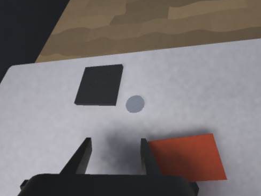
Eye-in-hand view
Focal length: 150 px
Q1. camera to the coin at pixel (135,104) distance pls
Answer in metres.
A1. About 0.185 meters.

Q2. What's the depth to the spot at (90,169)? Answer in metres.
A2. About 0.168 meters.

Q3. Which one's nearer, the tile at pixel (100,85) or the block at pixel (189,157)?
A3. The block.

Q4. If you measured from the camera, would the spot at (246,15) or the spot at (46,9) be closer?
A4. The spot at (246,15).

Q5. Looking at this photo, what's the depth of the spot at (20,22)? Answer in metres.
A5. About 0.530 meters.

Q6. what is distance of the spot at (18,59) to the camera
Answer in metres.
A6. About 0.532 meters.

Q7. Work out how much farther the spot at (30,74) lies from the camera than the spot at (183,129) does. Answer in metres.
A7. About 0.127 meters.

